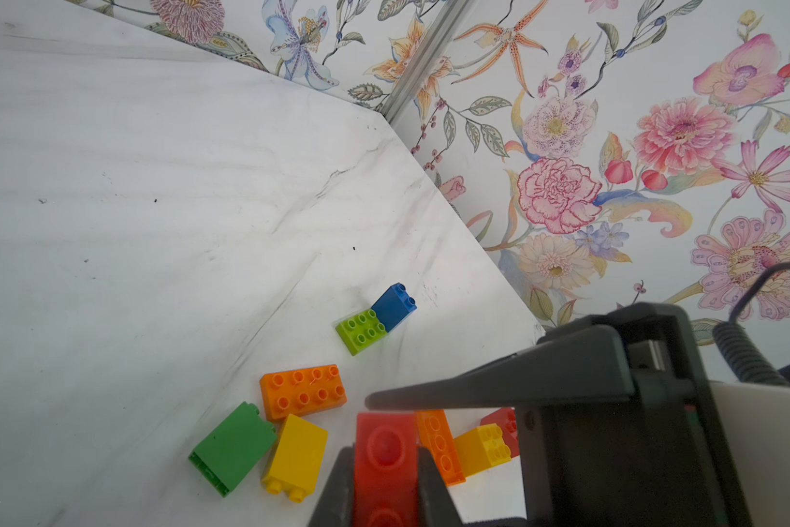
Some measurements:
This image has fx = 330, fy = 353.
- real length of the orange long brick located at <303, 390>, in cm?
- 6.3 centimeters
- Pick the farther one: the red lego brick located at <386, 483> or the orange long brick located at <303, 390>.
- the orange long brick
- Please give distance of the red lego brick located at <386, 483> from the orange long brick located at <303, 390>. In cm, please.
- 18.6 centimeters
